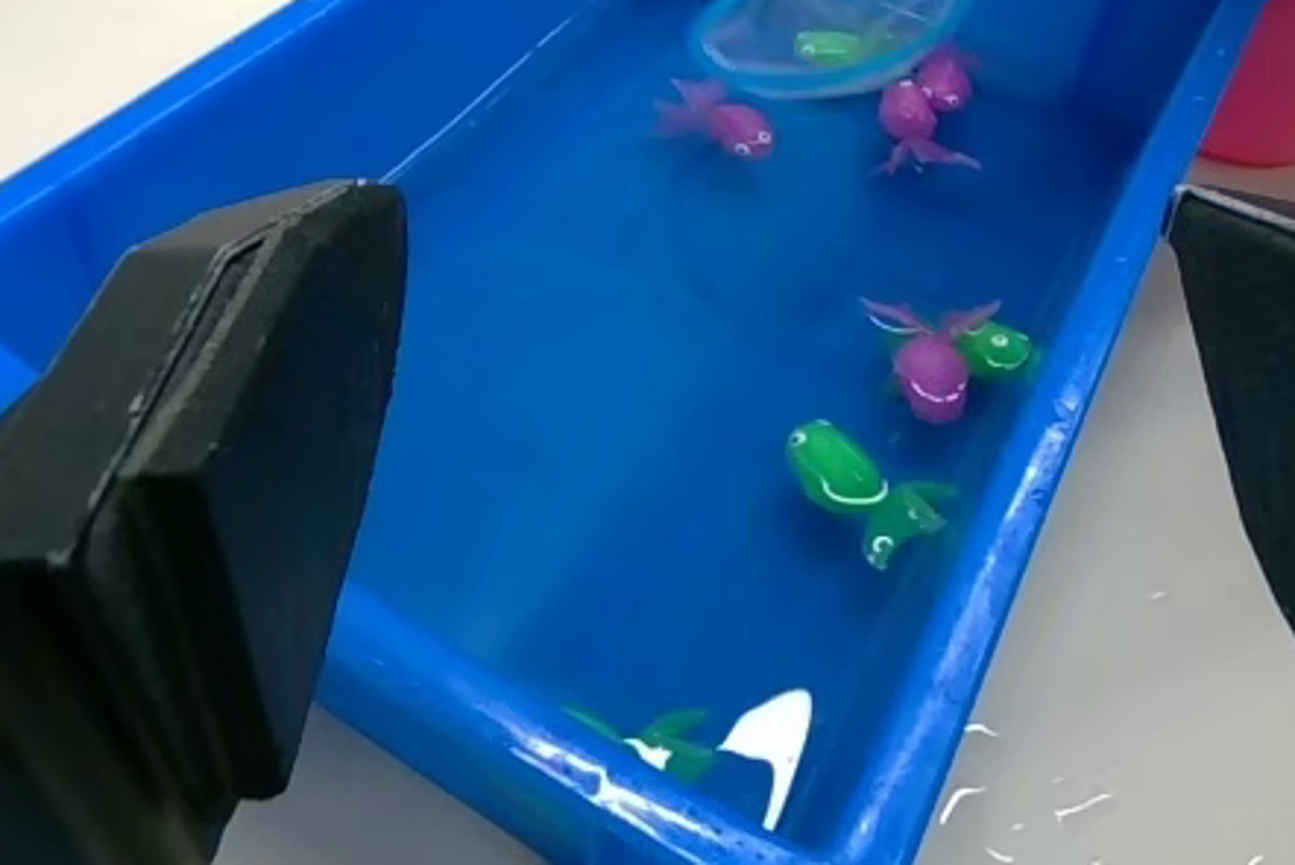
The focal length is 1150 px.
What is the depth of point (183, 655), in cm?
6.2
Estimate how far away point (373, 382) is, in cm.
8.7
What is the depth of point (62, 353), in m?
0.063
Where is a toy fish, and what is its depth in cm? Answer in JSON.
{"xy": [906, 109], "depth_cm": 34.6}
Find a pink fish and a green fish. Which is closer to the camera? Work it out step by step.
Pink fish: pixel (742, 133), depth ≈ 34.0 cm
Green fish: pixel (839, 476), depth ≈ 24.7 cm
Comparison: 24.7 < 34.0
Closer: green fish
